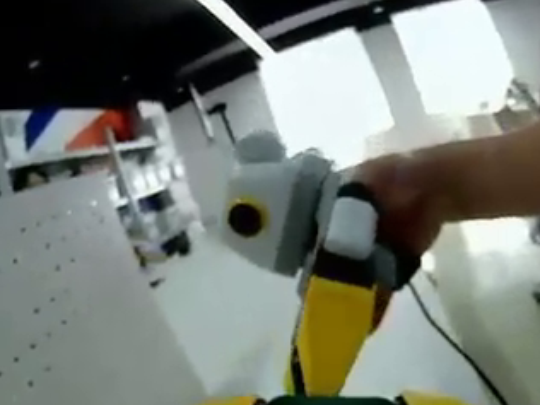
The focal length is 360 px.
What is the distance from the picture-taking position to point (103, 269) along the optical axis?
16.26 inches

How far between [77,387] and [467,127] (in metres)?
5.494

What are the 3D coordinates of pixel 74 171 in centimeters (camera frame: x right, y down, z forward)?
(-200.8, -33.5, 332.7)

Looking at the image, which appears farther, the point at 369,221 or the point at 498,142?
the point at 498,142

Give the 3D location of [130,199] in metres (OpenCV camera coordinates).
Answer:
(-1.426, -0.050, 3.527)

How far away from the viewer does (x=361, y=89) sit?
16.880 feet

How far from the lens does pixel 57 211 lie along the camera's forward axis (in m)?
0.369

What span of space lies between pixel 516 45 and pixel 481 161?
6.225 metres

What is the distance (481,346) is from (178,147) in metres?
4.732

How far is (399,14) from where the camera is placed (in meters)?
4.806

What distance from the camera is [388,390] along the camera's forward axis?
1.216ft

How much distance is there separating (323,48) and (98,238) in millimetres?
5398

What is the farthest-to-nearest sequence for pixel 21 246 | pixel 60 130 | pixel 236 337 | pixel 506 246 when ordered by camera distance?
pixel 60 130 > pixel 506 246 > pixel 236 337 > pixel 21 246

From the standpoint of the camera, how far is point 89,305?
37.0cm

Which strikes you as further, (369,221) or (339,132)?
(339,132)

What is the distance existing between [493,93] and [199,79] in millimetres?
4639

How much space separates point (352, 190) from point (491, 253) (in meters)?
2.404

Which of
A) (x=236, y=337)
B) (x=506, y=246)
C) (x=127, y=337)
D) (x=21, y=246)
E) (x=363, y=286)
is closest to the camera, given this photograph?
(x=363, y=286)

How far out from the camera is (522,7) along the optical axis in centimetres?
434.2

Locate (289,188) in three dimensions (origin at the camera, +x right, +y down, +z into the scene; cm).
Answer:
(1.1, -0.8, 21.2)

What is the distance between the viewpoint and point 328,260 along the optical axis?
14.9 centimetres

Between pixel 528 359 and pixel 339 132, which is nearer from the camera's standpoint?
pixel 528 359

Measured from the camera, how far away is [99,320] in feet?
1.229
